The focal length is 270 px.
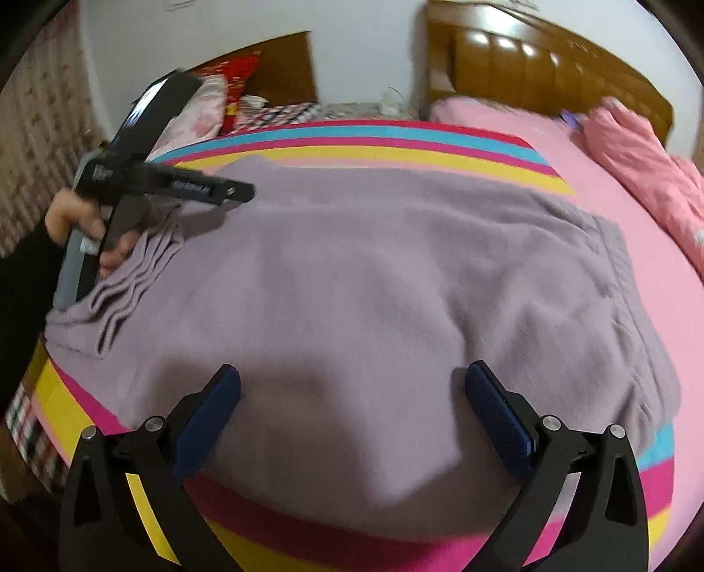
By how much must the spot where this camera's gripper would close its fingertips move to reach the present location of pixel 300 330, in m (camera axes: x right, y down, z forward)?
(-0.029, -0.016, 0.009)

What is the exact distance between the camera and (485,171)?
0.27m

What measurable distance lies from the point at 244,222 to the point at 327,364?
5.83 inches

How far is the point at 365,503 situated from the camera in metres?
0.08

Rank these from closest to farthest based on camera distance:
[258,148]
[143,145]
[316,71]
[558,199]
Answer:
[143,145] → [558,199] → [258,148] → [316,71]

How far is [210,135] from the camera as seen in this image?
0.91 metres

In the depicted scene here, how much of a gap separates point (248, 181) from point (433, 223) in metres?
0.19

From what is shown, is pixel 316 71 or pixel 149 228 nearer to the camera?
pixel 149 228

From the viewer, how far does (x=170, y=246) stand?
20.1cm

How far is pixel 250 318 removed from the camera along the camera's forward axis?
147 millimetres

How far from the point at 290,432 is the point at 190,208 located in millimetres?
245

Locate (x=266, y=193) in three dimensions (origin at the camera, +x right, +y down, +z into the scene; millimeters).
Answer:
(-83, -92, 234)

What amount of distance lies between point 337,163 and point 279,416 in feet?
0.89

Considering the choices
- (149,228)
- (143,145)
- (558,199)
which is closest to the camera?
(143,145)

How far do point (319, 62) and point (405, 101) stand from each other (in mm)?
530

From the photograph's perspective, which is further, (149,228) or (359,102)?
(359,102)

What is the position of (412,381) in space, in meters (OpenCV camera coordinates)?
(0.026, 0.040, 0.113)

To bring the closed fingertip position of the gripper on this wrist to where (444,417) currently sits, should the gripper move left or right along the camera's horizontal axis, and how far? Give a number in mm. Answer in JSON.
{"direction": "right", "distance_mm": 36}

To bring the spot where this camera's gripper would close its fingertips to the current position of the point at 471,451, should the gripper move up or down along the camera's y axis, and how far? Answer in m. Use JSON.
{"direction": "down", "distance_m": 0.029}

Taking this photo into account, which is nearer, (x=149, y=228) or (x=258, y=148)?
(x=149, y=228)

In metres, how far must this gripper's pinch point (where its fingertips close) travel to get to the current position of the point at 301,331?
0.03

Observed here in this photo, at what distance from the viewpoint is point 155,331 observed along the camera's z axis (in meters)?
0.15

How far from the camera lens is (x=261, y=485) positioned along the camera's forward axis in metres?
0.09

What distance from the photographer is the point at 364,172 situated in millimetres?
238

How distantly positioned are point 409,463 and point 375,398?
33 mm

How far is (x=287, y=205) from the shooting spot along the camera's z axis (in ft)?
0.71

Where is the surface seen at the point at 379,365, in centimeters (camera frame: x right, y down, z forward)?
(1.1, 3.5, 12.1)
